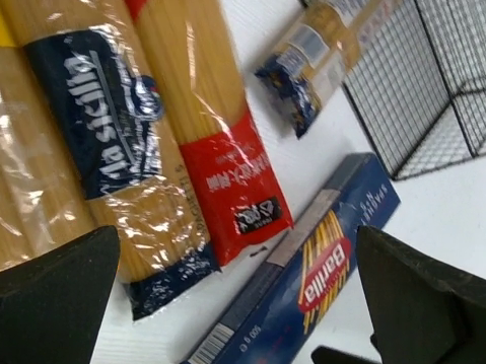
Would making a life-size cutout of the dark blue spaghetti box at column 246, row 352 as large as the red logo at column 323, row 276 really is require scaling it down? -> Yes
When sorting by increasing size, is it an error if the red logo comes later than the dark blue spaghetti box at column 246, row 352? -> Yes
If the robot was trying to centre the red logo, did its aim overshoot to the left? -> Yes
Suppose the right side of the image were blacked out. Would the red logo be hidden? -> Yes
